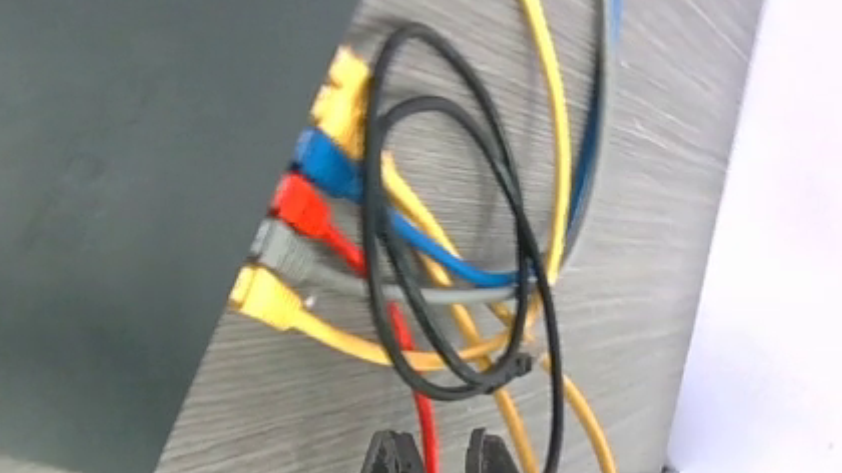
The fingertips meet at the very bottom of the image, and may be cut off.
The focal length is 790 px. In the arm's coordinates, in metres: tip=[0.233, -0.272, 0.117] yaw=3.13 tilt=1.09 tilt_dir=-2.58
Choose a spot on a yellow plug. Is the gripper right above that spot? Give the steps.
Yellow plug: at (341, 99)
Going straight down, the gripper lands at: (169, 368)
Offset right in the picture ≈ 0.074 m
Offset up in the picture ≈ 0.057 m
Picture right, in the arm's axes = (cos(yaw), sin(yaw)) = (cos(3.13), sin(3.13)) = (-1.000, 0.012)
Picture up, in the arm's axes = (-sin(yaw), cos(yaw)) = (-0.012, -1.000)
Move = offset right · picture right + offset up · picture up = 0.074 · (-1.000, 0.012) + 0.057 · (-0.012, -1.000) = (-0.075, -0.056) m
New position = tip + move = (0.233, -0.272) + (-0.075, -0.056) = (0.158, -0.328) m
Distance to move = √((-0.075)² + (-0.056)²) = 0.094 m
Lined up (within 0.02 m)? 0.094 ≥ 0.02, so no
